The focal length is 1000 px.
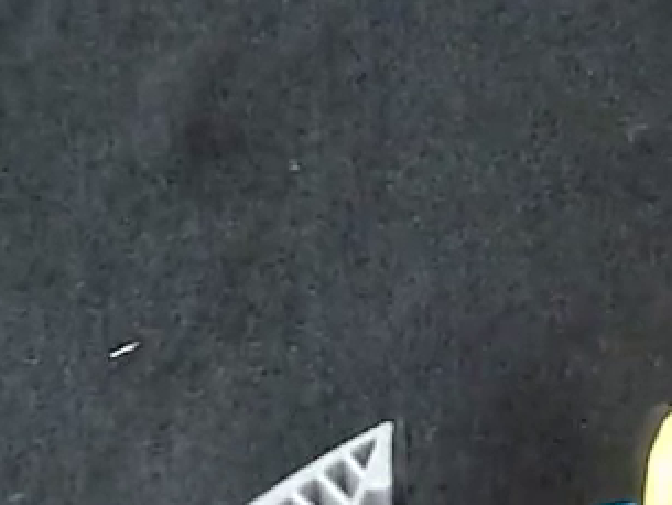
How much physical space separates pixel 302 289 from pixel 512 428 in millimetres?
40

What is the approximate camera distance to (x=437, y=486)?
0.497 ft

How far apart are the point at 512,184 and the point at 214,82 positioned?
0.053m

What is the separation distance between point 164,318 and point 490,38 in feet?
0.235

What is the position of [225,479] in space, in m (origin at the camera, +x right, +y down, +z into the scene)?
(-0.017, 0.035, 0.155)

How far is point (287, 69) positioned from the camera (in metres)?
0.174

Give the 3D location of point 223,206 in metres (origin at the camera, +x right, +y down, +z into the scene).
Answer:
(-0.018, -0.007, 0.168)

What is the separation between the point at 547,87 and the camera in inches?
6.61

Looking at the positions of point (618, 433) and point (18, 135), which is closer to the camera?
point (618, 433)

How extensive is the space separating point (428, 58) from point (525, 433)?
6.5 centimetres

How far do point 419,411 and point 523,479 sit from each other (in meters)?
0.019

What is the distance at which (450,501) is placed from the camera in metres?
0.151

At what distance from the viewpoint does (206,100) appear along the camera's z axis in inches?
6.85

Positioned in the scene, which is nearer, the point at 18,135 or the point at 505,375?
the point at 505,375

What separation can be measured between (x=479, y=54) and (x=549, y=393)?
0.059m

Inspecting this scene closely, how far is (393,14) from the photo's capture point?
17.5 cm

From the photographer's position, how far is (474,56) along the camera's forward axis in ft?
0.561

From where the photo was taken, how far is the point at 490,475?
0.496 ft

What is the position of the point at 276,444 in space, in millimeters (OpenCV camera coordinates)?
(-9, 30, 156)

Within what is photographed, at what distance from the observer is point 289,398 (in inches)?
6.22
